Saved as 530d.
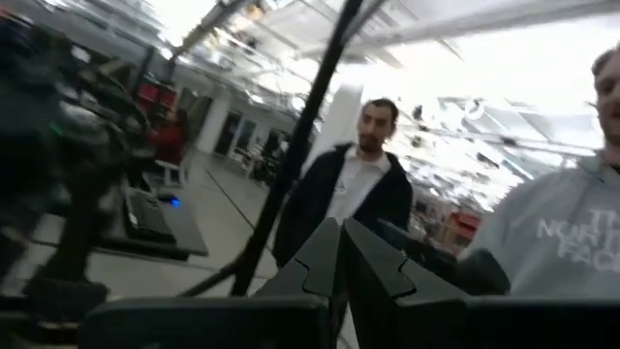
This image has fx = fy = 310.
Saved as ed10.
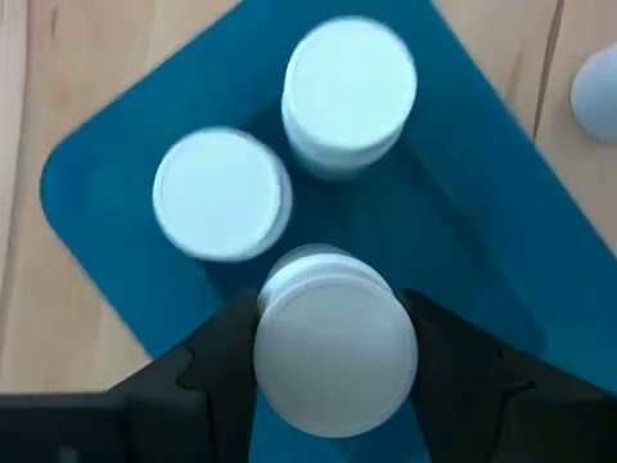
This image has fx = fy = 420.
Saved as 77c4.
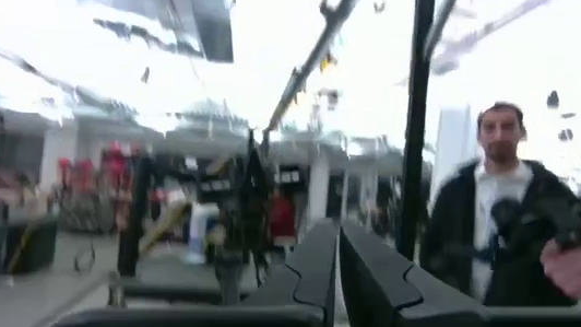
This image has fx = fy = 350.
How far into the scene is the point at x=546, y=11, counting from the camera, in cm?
247
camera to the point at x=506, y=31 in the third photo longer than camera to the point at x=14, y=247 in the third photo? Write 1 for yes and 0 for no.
0
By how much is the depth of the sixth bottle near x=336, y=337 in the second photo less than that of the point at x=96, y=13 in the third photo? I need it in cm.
320
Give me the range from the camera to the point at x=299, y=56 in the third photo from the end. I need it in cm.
461
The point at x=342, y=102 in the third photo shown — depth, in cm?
385
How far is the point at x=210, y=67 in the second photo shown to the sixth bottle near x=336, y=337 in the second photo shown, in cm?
9
